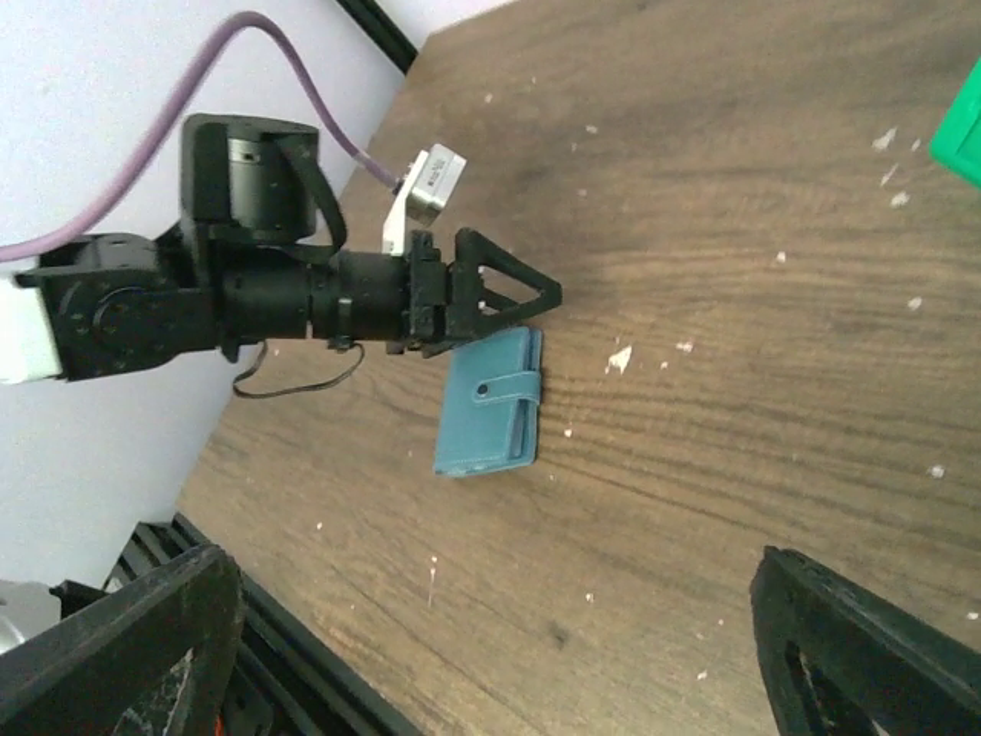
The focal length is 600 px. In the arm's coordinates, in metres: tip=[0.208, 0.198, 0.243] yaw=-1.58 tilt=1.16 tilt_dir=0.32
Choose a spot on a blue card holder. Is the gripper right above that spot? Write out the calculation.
Blue card holder: pixel (488, 422)
Going straight down, the gripper lands at: (827, 710)
Offset right in the picture ≈ -0.156 m
Offset up in the picture ≈ 0.176 m
Picture right, in the arm's axes = (cos(yaw), sin(yaw)) = (cos(-1.58), sin(-1.58)) = (-0.009, -1.000)
Picture up, in the arm's axes = (-sin(yaw), cos(yaw)) = (1.000, -0.009)
Move = offset right * picture right + offset up * picture up = -0.156 * (-0.009, -1.000) + 0.176 * (1.000, -0.009) = (0.177, 0.154) m
New position = tip + move = (0.208, 0.198) + (0.177, 0.154) = (0.385, 0.352) m
Distance to move = sqrt(0.177^2 + 0.154^2) = 0.235 m
Lined up (within 0.02 m)? 0.235 >= 0.02, so no
